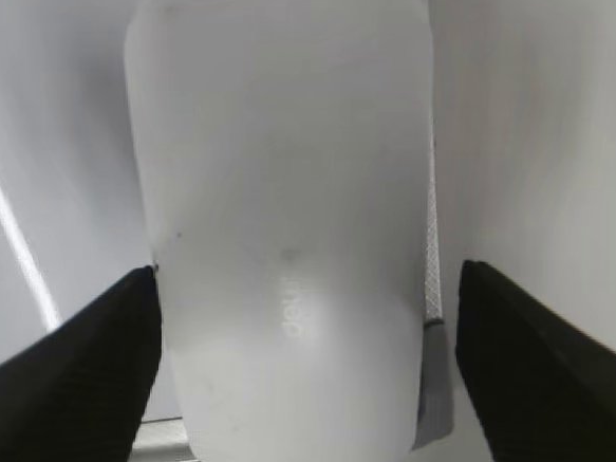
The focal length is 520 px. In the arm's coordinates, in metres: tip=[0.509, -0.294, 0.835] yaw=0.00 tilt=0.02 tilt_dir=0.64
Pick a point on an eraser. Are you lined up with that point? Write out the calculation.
Eraser: pixel (280, 189)
Spot straight below the gripper: (304, 225)
Gap right in the picture ≈ -0.006 m
Gap up in the picture ≈ 0.027 m
Picture right, in the arm's axes = (cos(yaw), sin(yaw)) = (cos(0.00), sin(0.00)) = (1.000, 0.000)
Picture up, in the arm's axes = (-sin(yaw), cos(yaw)) = (0.000, 1.000)
Move = gap right · picture right + gap up · picture up = -0.006 · (1.000, 0.000) + 0.027 · (0.000, 1.000) = (-0.006, 0.027) m
Goal = tip + move = (0.509, -0.294) + (-0.006, 0.027) = (0.503, -0.267) m
Distance to move = √((-0.006)² + 0.027²) = 0.028 m
Lined up (within 0.02 m)? 0.028 ≥ 0.02, so no
